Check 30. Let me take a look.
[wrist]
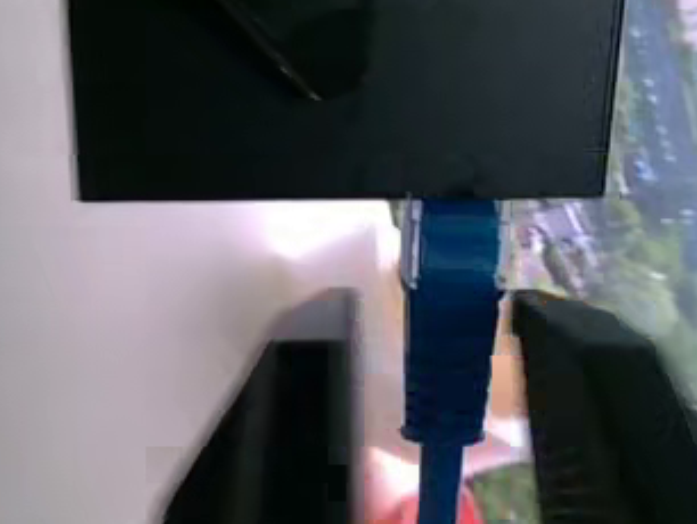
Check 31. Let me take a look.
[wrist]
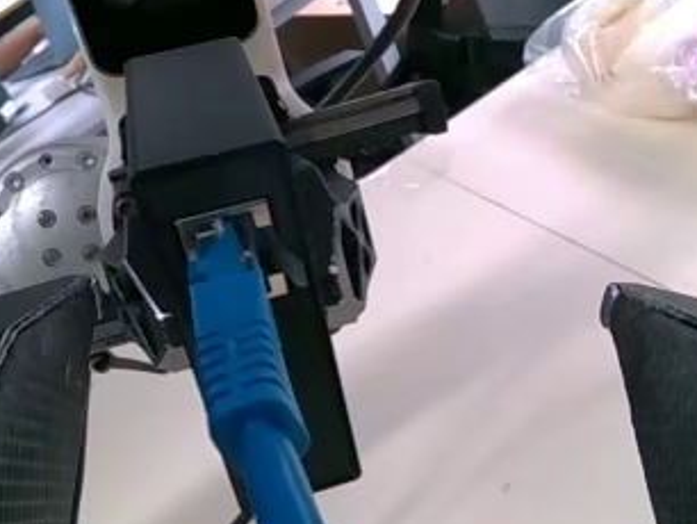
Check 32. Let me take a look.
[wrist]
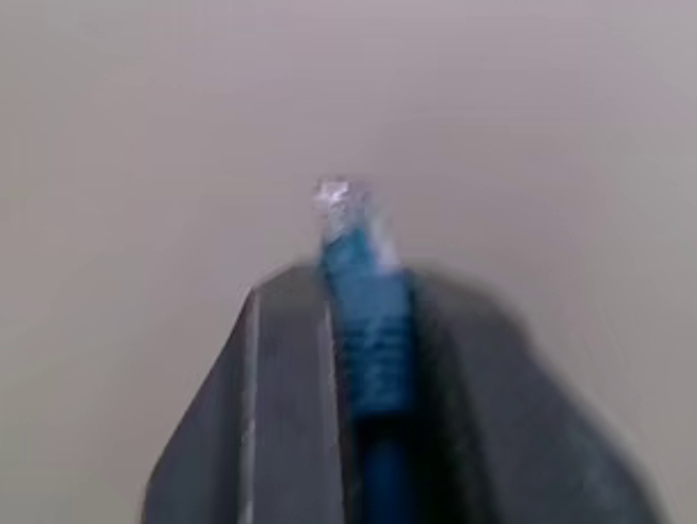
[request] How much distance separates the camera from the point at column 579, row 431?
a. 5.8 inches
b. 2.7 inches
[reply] b
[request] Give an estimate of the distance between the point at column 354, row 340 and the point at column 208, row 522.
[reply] 1.0 inches
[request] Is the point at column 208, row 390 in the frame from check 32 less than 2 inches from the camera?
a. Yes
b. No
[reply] b
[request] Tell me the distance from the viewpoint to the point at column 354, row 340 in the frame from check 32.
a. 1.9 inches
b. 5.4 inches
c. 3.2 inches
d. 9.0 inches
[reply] c
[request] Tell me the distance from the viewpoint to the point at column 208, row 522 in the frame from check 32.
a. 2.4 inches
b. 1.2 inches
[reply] a
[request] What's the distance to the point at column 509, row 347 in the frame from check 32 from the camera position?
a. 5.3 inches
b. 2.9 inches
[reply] b
